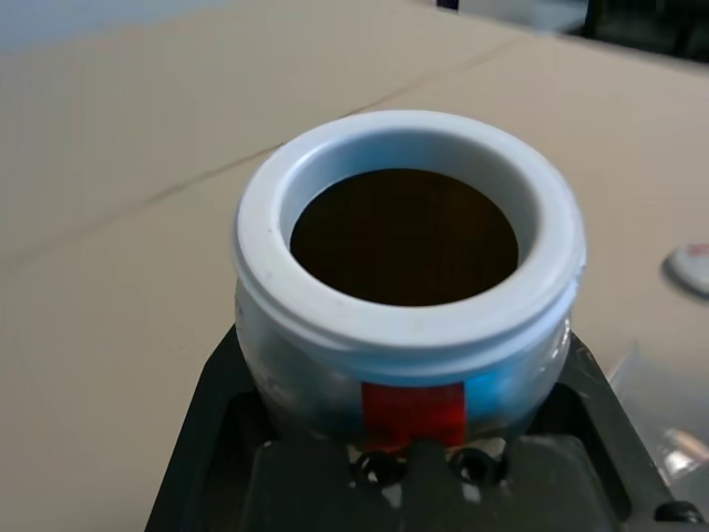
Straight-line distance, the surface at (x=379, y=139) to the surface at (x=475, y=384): 47 millimetres.
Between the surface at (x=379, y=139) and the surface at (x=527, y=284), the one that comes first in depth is the surface at (x=527, y=284).
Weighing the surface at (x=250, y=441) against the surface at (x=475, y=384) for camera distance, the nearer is the surface at (x=475, y=384).
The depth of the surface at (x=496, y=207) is 80 millimetres.
